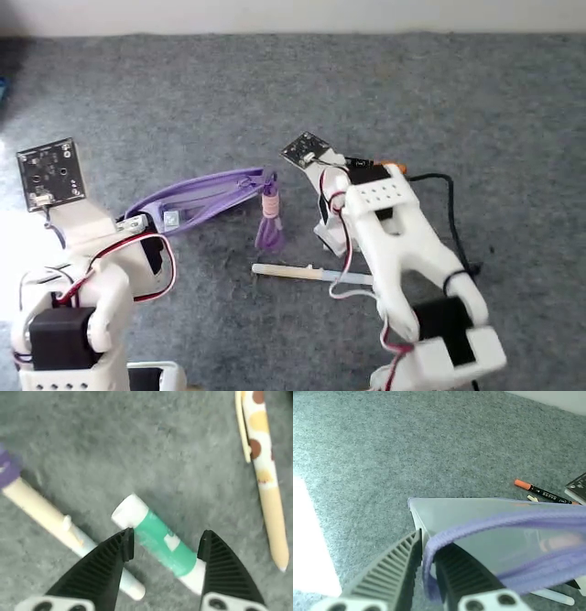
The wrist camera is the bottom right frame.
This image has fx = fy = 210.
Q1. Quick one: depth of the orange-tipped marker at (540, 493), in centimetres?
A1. 34.5 centimetres

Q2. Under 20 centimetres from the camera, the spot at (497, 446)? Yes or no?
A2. No

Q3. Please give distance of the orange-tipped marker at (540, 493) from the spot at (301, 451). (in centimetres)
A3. 37.8 centimetres

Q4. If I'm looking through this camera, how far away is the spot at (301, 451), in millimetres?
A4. 304 millimetres

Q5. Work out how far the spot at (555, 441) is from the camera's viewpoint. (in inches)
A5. 16.0 inches

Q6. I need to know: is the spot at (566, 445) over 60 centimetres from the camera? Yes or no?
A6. No

